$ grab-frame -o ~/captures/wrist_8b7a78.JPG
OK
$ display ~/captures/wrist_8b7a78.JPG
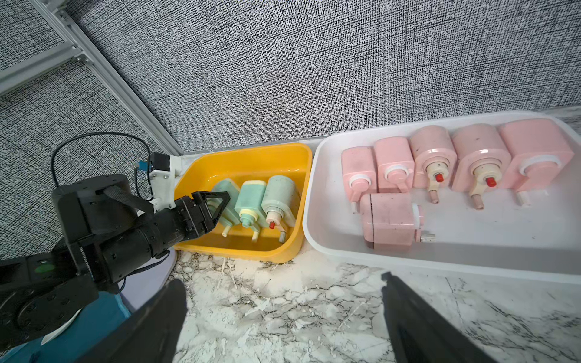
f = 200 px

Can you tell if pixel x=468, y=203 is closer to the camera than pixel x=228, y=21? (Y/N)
Y.
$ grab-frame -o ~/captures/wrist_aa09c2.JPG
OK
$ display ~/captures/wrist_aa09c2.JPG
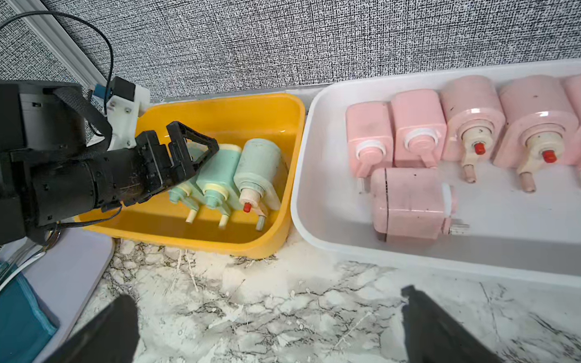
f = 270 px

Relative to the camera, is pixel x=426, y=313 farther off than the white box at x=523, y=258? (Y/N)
N.
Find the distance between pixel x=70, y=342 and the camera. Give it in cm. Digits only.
7
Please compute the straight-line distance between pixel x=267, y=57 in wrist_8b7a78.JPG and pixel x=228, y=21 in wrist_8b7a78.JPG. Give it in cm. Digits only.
11
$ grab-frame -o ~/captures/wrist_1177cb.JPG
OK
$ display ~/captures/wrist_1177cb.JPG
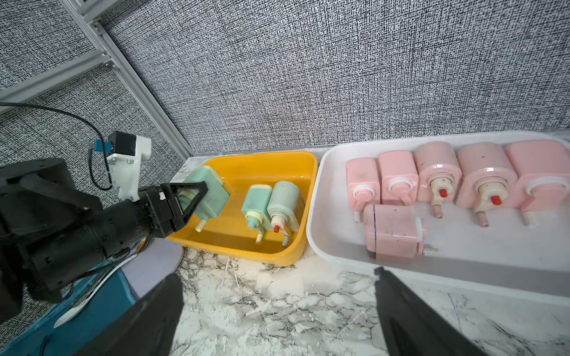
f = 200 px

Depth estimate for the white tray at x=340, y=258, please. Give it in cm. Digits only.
28
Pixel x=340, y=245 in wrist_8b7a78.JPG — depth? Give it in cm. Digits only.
35
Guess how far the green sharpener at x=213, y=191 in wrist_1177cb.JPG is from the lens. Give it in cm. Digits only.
35
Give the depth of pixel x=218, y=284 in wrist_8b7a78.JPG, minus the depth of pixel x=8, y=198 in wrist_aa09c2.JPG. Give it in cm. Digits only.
20
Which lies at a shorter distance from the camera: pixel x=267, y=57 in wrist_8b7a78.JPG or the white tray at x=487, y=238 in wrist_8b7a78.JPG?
white tray at x=487, y=238 in wrist_8b7a78.JPG
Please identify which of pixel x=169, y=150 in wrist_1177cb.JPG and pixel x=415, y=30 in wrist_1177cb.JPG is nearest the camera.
pixel x=415, y=30 in wrist_1177cb.JPG
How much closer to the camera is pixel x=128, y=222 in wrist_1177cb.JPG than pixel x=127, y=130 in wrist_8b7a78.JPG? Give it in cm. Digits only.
43
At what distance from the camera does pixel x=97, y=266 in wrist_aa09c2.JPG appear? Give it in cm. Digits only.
43
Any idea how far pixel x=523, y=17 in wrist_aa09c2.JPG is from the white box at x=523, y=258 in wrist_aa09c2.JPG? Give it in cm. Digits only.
33
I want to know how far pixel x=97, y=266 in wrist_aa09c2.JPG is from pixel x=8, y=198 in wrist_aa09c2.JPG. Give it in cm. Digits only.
28
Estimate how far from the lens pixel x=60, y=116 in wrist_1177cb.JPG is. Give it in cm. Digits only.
54
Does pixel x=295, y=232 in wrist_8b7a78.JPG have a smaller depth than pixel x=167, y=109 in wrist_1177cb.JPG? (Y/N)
Y.
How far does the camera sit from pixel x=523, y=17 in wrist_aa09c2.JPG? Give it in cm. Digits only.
42
